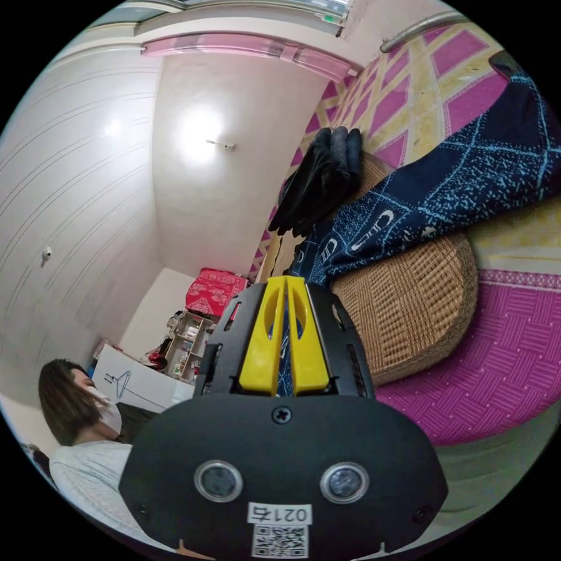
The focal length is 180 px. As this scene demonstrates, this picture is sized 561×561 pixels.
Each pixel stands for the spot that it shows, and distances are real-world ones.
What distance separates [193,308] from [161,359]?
107.1 centimetres

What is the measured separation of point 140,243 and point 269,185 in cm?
239.7

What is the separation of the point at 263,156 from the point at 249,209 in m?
0.79

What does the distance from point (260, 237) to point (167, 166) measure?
5.834 feet

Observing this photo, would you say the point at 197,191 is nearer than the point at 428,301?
No

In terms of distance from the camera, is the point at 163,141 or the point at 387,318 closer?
the point at 387,318

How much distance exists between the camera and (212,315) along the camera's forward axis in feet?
10.01

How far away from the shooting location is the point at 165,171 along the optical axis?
1923mm

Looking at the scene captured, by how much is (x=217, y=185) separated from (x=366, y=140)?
2.19 metres

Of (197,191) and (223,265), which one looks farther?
(223,265)

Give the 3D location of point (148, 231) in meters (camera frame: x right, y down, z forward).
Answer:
(-2.345, -0.850, 2.547)

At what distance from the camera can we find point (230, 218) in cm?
253.3

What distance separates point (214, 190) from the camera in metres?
2.17

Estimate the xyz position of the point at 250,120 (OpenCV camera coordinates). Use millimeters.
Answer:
(-343, -1728, 1432)

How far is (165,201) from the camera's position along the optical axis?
232.0cm

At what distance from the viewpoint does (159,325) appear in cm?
295.1

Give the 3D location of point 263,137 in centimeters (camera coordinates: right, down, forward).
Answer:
(-20.1, -159.1, 158.6)

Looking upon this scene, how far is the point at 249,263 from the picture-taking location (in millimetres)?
3253

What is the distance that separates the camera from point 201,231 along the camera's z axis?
108.97 inches

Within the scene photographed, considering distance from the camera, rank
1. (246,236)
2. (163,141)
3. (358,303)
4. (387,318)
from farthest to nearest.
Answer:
(246,236), (163,141), (358,303), (387,318)

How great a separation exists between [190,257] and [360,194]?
3554 mm

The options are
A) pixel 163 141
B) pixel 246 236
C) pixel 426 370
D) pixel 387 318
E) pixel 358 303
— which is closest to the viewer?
pixel 426 370

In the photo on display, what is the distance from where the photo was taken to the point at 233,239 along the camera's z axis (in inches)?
112.36
